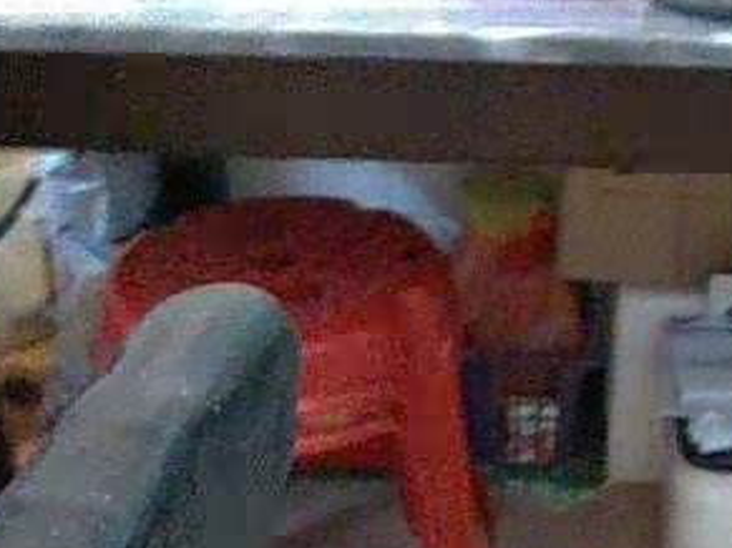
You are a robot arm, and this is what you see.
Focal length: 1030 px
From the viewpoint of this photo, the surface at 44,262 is 140.1 cm away.
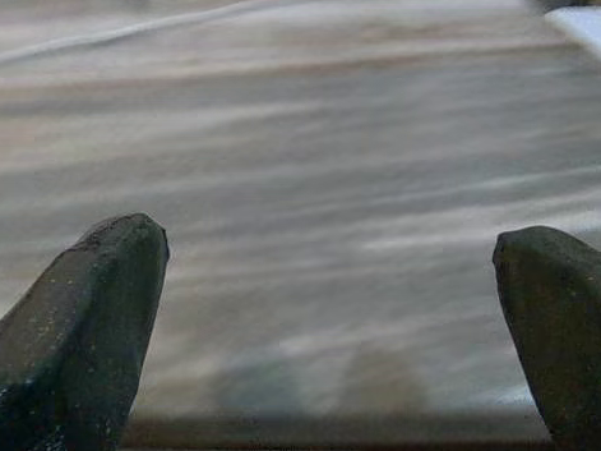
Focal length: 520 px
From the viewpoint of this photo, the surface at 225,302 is 15.1 cm away.
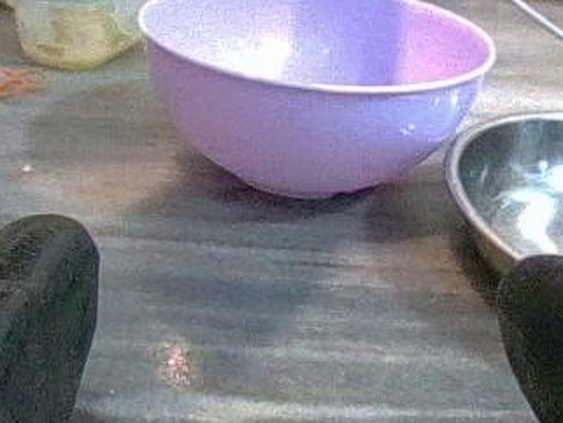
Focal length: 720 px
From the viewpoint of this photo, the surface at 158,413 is 19.2 cm away.
